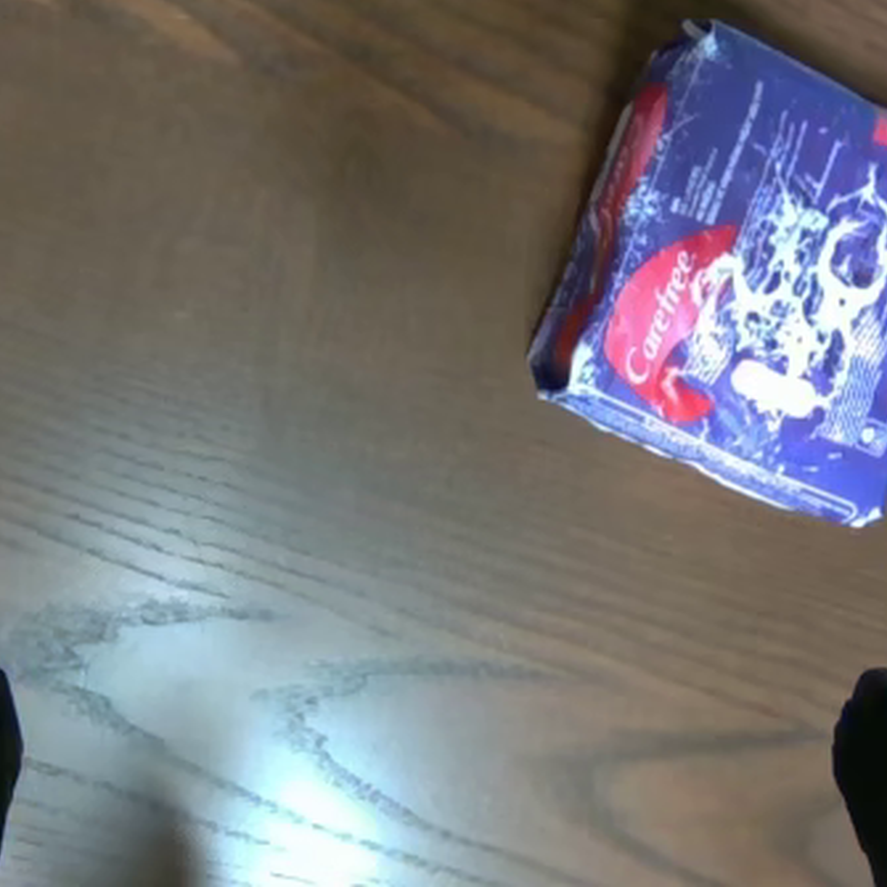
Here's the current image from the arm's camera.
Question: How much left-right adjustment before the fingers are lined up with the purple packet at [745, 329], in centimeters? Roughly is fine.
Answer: 10 right

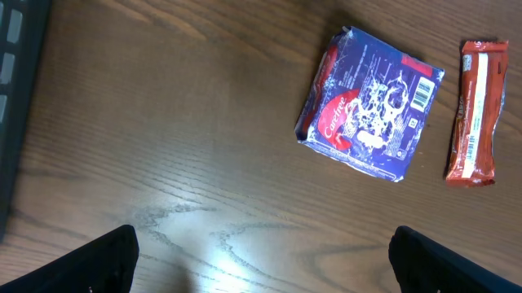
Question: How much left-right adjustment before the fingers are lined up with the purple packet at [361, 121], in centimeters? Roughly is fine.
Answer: 10 right

